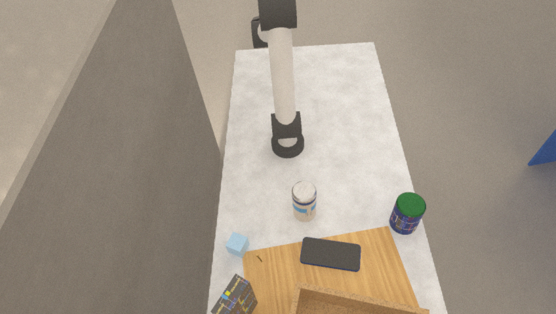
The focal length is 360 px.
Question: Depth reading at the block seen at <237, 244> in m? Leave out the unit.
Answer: 0.957

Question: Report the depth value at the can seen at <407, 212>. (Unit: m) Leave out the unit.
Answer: 0.907

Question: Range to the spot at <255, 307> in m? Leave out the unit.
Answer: 0.899

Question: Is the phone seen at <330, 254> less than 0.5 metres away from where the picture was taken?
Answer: No

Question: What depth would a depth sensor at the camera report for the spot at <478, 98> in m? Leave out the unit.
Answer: 2.266

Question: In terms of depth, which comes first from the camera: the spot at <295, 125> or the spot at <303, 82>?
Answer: spot at <295, 125>

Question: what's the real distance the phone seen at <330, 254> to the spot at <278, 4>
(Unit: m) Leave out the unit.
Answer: 0.641

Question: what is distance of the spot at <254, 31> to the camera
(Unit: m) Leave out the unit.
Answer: 1.113

